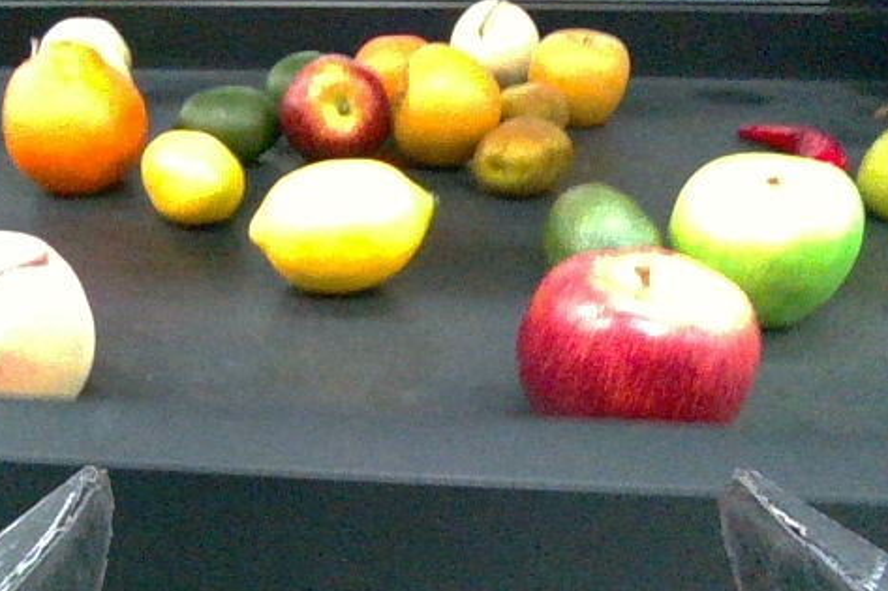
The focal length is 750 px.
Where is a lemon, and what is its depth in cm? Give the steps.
Location: (342, 226)
Edges: (294, 288), (386, 162)
Size in pixels = √((386 - 294)² + (288 - 162)²) = 156 px
Actual size ≈ 8.1 cm
Distance = focal length · actual size / size in pixels = 750 · 8.1 / 156 = 38.9 cm
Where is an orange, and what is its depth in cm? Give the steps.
Location: (74, 115)
Edges: (27, 177), (113, 68)
Size in pixels = √((113 - 27)² + (177 - 68)²) = 139 px
Actual size ≈ 9.3 cm
Distance = focal length · actual size / size in pixels = 750 · 9.3 / 139 = 50.2 cm
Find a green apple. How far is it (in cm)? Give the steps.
Location: (768, 233)
Edges: (707, 165), (843, 283)
Size in pixels = √((843 - 707)² + (283 - 165)²) = 180 px
Actual size ≈ 8.0 cm
Distance = focal length · actual size / size in pixels = 750 · 8.0 / 180 = 33.3 cm
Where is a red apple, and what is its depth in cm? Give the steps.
Location: (639, 336)
Edges: (519, 329), (761, 337)
Size in pixels = √((761 - 519)² + (337 - 329)²) = 242 px
Actual size ≈ 7.8 cm
Distance = focal length · actual size / size in pixels = 750 · 7.8 / 242 = 24.2 cm
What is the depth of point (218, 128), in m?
0.522
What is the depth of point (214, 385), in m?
0.318
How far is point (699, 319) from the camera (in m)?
0.236
